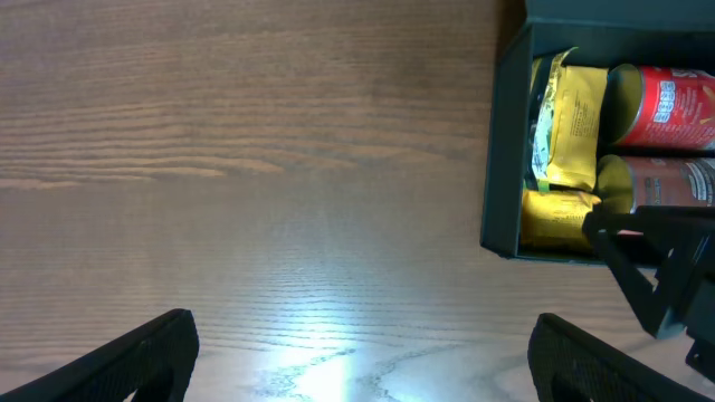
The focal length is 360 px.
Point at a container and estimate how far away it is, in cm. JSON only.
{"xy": [659, 101], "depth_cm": 27.6}
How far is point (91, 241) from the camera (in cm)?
37.7
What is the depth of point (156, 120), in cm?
37.3
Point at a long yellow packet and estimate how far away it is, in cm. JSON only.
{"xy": [582, 79], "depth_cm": 31.5}
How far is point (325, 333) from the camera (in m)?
0.362
